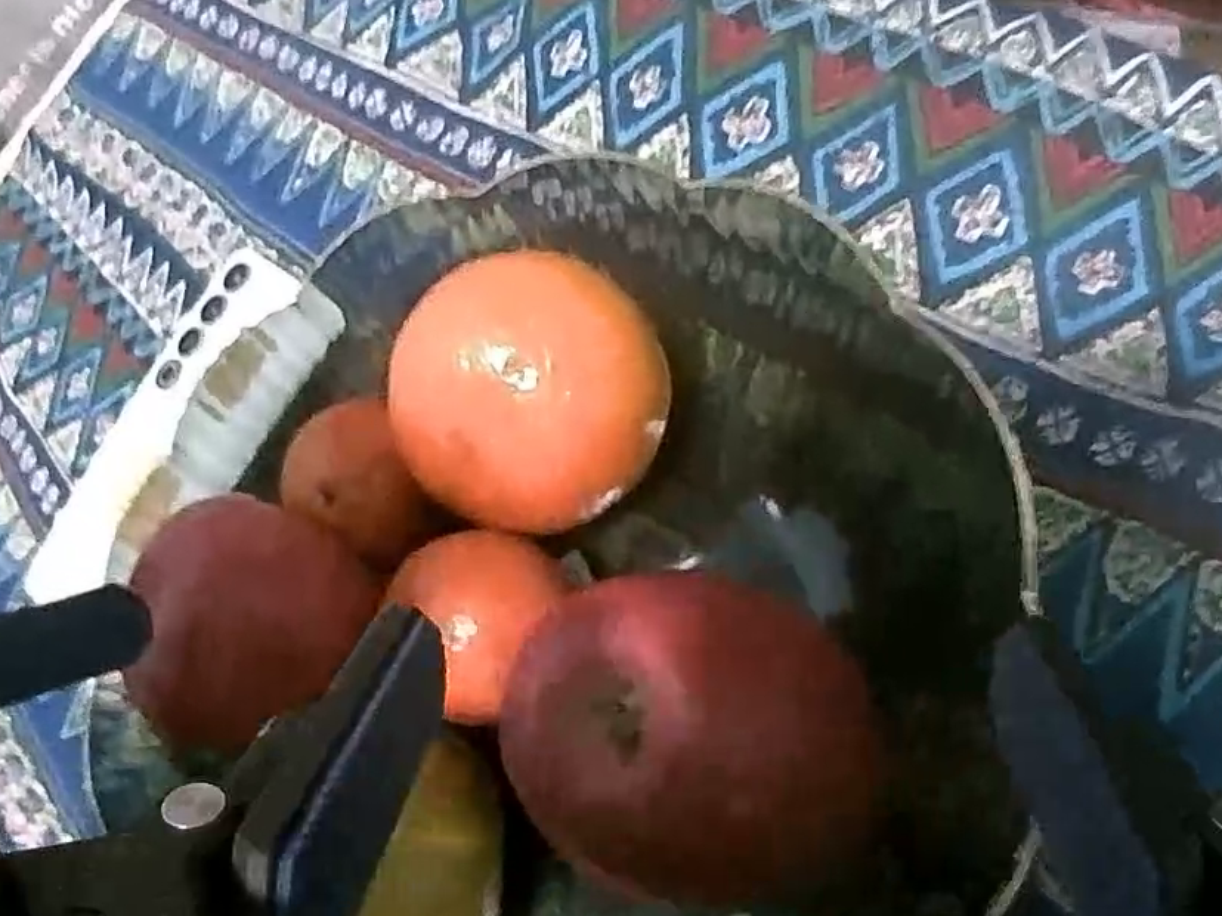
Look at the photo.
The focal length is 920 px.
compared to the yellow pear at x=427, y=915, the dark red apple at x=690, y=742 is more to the right in this shot.
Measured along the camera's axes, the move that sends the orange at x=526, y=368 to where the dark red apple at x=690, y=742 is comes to 3.6 cm to the right, 6.3 cm down and 4.8 cm back.
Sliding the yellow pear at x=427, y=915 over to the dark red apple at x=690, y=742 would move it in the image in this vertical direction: up.
